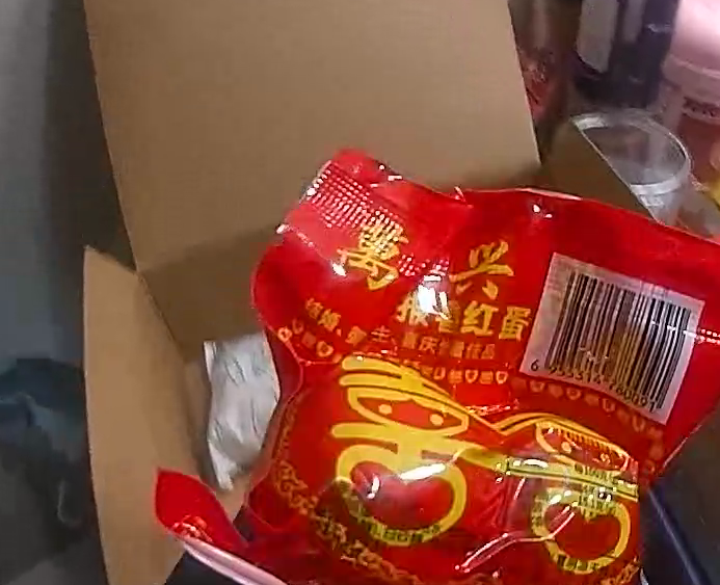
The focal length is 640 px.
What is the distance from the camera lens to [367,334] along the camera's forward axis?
10.7cm

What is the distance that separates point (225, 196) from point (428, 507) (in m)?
0.263

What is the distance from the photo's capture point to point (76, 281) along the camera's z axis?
1.587 ft

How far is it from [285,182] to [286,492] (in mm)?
254

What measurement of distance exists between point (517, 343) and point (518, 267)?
1.3cm

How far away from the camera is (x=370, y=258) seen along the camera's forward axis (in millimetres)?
111

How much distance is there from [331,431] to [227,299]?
27.5cm

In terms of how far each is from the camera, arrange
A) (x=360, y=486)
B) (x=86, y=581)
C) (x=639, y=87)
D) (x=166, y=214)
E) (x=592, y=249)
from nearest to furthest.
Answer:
(x=360, y=486), (x=592, y=249), (x=166, y=214), (x=639, y=87), (x=86, y=581)

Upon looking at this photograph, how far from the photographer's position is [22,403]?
481mm

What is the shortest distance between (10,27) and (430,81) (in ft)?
0.867

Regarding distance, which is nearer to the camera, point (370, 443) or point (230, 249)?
point (370, 443)

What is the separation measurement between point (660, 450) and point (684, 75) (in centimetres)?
36.3

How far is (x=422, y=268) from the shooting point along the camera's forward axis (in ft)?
0.365

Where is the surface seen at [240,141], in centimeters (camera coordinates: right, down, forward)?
(-6.2, -7.6, 31.5)

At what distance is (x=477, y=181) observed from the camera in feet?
1.127

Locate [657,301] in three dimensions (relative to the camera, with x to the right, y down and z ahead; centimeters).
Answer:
(5.0, 0.1, 10.0)

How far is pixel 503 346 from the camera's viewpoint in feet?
0.353

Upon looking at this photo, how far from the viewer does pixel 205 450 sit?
338mm

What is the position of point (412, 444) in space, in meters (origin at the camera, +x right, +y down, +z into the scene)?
(0.007, 0.021, 0.085)

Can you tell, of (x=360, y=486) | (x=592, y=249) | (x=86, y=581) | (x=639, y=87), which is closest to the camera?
(x=360, y=486)

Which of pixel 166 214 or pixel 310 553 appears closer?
pixel 310 553

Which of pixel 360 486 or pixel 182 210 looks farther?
pixel 182 210

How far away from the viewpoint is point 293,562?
81 mm
